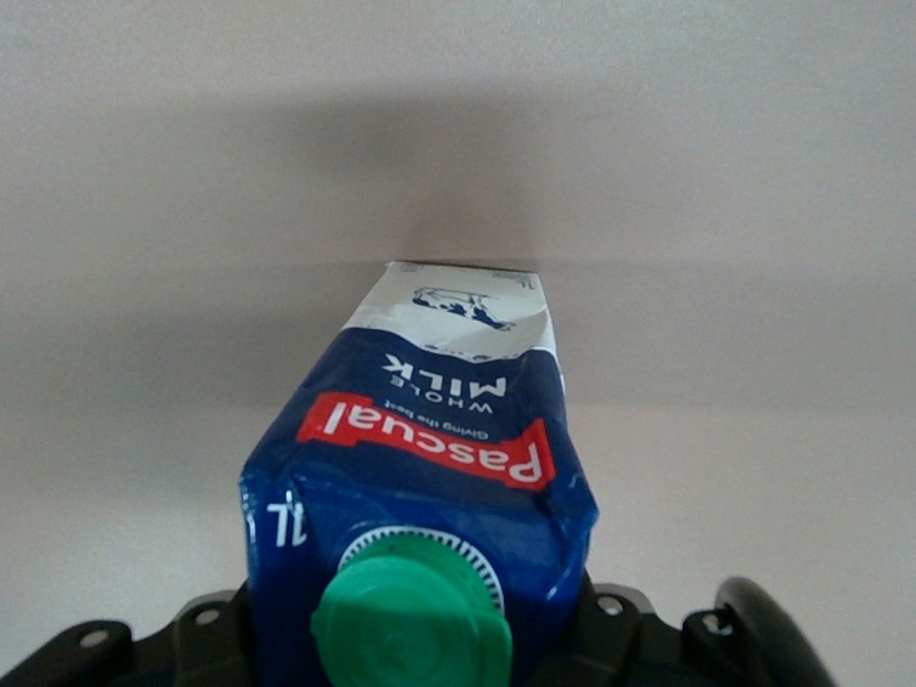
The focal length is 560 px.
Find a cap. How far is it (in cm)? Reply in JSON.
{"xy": [412, 626], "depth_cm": 10.5}
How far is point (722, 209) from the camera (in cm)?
24.7
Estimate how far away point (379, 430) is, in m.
0.134
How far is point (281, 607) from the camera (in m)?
0.115
